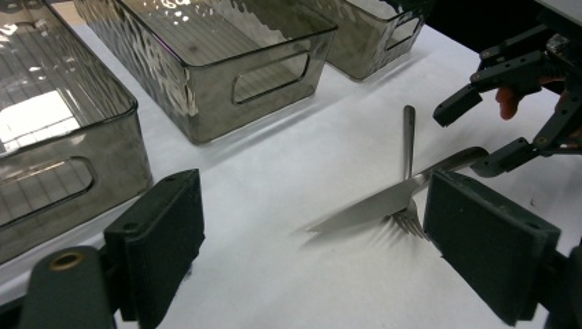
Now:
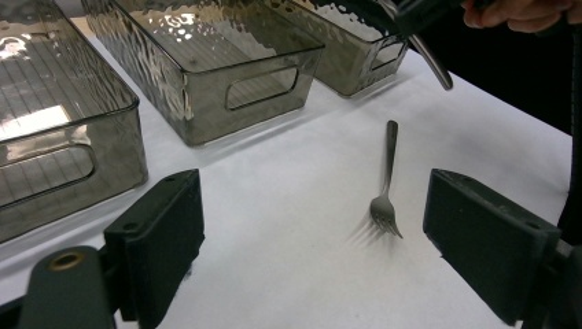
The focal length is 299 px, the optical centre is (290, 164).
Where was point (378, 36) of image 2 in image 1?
[391, 11]
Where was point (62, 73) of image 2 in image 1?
[52, 67]
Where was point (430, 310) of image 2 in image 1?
[459, 315]
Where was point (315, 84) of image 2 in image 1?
[326, 68]
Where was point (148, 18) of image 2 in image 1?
[142, 2]
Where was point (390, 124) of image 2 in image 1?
[407, 109]
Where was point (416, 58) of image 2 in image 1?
[431, 33]
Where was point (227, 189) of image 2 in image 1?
[238, 191]
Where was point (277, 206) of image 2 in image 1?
[293, 207]
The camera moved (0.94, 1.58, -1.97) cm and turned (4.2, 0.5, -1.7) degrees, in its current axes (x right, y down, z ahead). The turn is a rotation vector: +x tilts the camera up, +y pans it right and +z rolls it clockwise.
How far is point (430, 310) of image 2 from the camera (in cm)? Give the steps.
Match in image 1: (459, 315)
Lens distortion: small
With the camera's turn undone = (459, 315) rotated by (-4.2, -0.5, 1.7) degrees = (457, 348)
Shift in y = 348 - 310 = 38 px
Pixels from centre = 348 - 164 = 184 px
Depth = (focal length * move down - pixels from centre * move ahead) / shift = (299 * 1.58 - 184 * (-1.97)) / 38 = (472.42 - (-362.48)) / 38 = 834.9 / 38 = 22.0 cm
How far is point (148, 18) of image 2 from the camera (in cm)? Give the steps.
Match in image 1: (142, 2)
Lens distortion: small
With the camera's turn undone = (142, 2) rotated by (-4.2, -0.5, 1.7) degrees = (149, 25)
Shift in y = 25 - 18 = 7 px, too small to triangulate
Depth by eye ~ 40.5 cm
